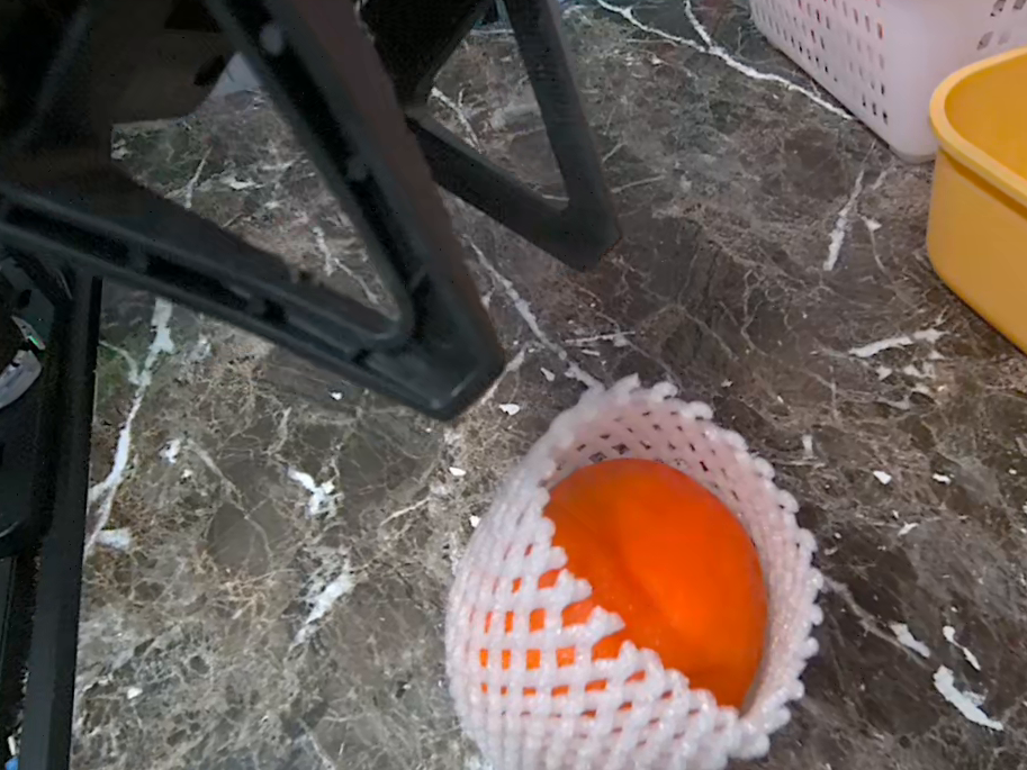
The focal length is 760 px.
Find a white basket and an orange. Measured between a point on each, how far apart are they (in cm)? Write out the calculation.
White basket: pixel (875, 2), depth ≈ 34.2 cm
Orange: pixel (650, 536), depth ≈ 17.5 cm
Gap in the image plane ≈ 24.0 cm
Depth gap = 34.2 - 17.5 = 16.7 cm
Distance = √(gap in the image plane² + depth gap²) = √(24.0² + 16.7²) = 29.2 cm
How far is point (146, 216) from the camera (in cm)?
10.4
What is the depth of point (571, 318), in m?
0.340
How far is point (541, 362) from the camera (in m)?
0.323
